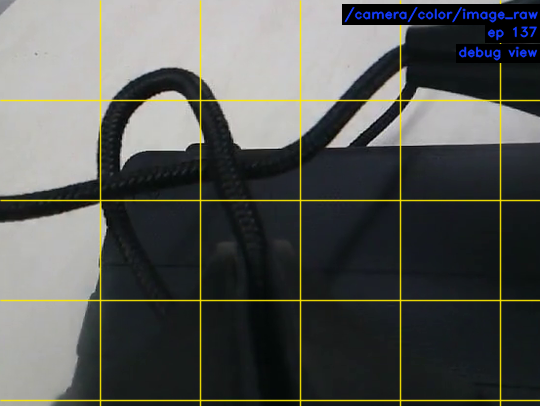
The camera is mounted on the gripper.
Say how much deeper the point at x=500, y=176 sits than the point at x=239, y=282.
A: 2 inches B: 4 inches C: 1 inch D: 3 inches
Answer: B
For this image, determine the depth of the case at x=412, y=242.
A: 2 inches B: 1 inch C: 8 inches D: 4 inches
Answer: C
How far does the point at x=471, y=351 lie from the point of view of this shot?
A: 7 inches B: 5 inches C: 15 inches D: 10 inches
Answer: A
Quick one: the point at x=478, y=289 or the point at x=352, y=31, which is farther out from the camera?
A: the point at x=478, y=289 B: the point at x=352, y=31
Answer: B
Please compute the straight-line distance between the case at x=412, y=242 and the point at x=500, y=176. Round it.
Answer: 2 inches
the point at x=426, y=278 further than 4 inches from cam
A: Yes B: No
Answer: A
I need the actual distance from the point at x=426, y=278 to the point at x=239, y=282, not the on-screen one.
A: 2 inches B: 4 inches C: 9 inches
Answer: B
